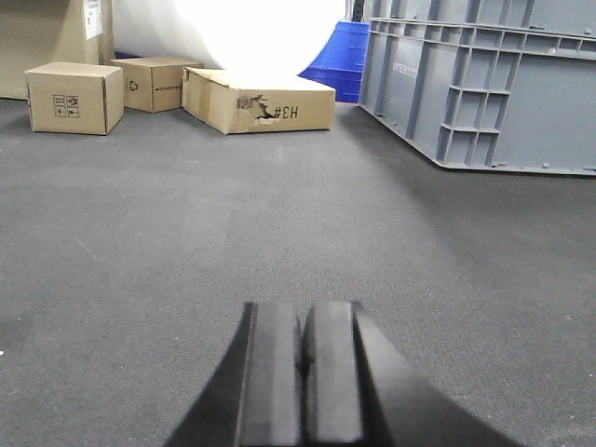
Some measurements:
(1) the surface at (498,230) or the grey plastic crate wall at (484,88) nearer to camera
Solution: the surface at (498,230)
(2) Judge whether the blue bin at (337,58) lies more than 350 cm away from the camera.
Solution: no
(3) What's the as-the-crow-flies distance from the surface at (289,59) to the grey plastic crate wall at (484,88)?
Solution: 63.4 cm
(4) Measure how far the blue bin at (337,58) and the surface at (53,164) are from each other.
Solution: 109.7 cm
